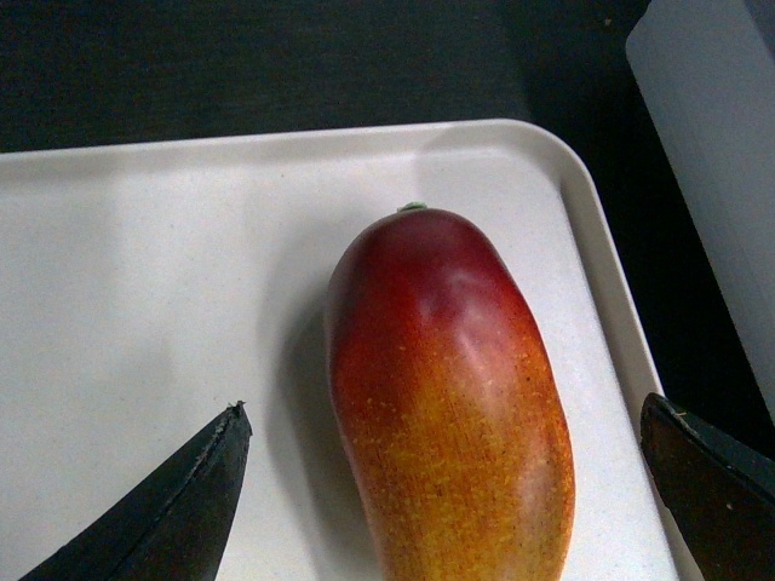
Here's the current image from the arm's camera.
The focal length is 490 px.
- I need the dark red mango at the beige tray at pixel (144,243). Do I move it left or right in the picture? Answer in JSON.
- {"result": "left"}
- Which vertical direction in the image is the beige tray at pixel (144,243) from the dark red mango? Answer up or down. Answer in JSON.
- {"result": "up"}
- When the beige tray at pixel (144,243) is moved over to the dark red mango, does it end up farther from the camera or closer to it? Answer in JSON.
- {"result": "closer"}
